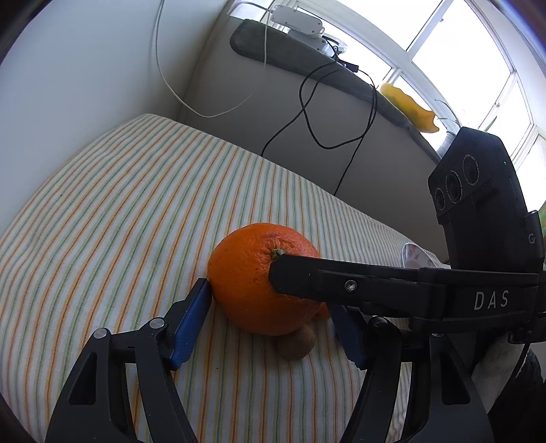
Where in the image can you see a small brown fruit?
(296, 344)

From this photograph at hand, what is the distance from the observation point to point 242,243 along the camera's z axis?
0.362 ft

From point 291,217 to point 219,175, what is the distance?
8.8 centimetres

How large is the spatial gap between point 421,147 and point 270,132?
0.386 metres

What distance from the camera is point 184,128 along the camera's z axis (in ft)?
0.777

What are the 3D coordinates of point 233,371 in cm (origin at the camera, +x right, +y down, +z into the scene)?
(-2.1, 8.6, 10.2)

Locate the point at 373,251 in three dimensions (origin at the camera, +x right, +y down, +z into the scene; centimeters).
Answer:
(14.3, 3.5, 26.2)

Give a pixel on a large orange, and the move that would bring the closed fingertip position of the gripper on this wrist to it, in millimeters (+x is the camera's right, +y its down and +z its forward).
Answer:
(246,272), offset (-11, -12, -29)

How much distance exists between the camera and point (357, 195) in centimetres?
52.5

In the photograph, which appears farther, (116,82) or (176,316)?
(116,82)

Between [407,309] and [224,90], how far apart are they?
1.476 ft

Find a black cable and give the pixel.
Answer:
(303, 108)

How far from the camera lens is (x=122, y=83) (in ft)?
0.505

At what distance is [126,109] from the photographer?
0.631 ft

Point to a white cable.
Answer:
[160, 71]

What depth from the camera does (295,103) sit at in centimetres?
37.0

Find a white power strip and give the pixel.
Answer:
(297, 20)

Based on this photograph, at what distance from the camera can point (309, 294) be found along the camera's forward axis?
0.082m

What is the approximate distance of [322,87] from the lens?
33.9 centimetres

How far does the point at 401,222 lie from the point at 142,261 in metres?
0.687

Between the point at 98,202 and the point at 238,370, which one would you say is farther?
the point at 98,202

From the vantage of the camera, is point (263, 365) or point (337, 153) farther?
point (337, 153)

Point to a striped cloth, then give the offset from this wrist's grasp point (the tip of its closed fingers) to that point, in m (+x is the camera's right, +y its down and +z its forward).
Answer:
(119,204), offset (-0.117, -0.052, 0.003)
